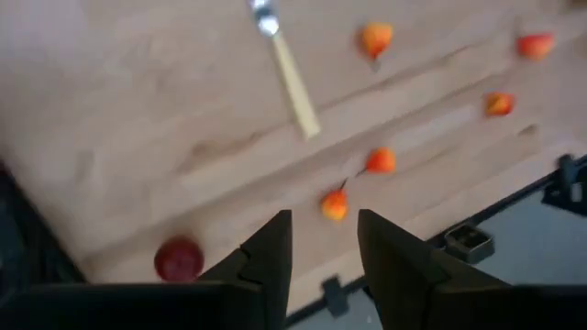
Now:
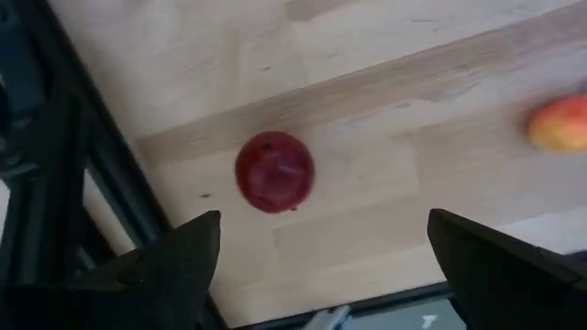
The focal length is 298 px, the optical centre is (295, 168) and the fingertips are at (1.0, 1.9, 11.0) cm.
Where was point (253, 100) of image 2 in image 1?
[162, 219]
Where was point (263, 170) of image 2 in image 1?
[172, 261]
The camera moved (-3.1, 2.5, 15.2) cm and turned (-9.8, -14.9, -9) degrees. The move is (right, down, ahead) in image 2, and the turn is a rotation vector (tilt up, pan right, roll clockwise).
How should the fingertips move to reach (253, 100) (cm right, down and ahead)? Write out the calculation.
Match in image 1: (162, 219)
Lens distortion: small
Without the rotation = (162, 219) rotated by (9.8, 14.9, 9) degrees = (246, 152)
Parallax in y = 152 - 100 = 52 px
Pixels from centre = 152 - 168 = -16 px
Depth = (focal length * move down - pixels from centre * move ahead) / parallax = (298 * 2.5 - (-16) * 15.2) / 52 = (745 - (-243.2)) / 52 = 988.2 / 52 = 19.0 cm
Right of the camera = (x - centre x) * depth / focal length = (253 - 295) * 19.0 / 298 = -2.7 cm
Down from the camera = (y - centre y) * depth / focal length = (100 - 168) * 19.0 / 298 = -4.3 cm
From the fingertips = (right, down, depth) - fingertips = (-2.7, -4.3, 19.0) - (1.0, 1.9, 11.0) = (-3.7, -6.2, 8.0) cm
Between the fingers? no
